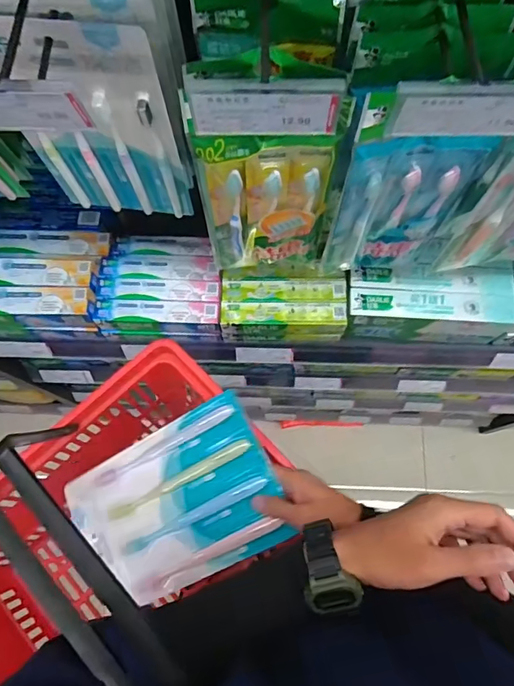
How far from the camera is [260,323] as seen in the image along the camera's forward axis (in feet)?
2.215

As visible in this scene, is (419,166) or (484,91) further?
(419,166)

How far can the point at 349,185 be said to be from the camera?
444 mm

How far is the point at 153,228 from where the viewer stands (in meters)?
0.854

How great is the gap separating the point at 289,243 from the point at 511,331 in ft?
1.188

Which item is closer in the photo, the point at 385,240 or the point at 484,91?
the point at 484,91

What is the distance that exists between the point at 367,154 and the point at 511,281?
38.9cm

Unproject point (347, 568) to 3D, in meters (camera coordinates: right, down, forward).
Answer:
(0.067, 0.166, 0.337)

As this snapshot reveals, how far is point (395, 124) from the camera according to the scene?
32.3 cm

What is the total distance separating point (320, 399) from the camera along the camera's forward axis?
115.7 centimetres

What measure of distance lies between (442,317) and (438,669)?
18.43 inches

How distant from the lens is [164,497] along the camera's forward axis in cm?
51.0

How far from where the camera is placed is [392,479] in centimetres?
155.3

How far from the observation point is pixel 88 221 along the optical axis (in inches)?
30.08

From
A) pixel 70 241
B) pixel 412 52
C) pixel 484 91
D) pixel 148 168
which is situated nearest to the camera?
pixel 484 91

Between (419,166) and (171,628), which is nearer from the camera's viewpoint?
(171,628)

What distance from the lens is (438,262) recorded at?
57.3 cm

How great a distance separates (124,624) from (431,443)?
140.5 centimetres

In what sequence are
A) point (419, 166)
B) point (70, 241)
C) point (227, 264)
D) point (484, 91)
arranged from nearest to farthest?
point (484, 91)
point (419, 166)
point (227, 264)
point (70, 241)

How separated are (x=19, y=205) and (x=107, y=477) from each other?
50.6cm

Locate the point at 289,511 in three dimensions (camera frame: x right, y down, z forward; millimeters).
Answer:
(31, 160, 437)

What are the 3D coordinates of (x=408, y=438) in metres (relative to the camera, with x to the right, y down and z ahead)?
(0.494, 0.310, 1.496)

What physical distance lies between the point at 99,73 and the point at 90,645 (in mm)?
469
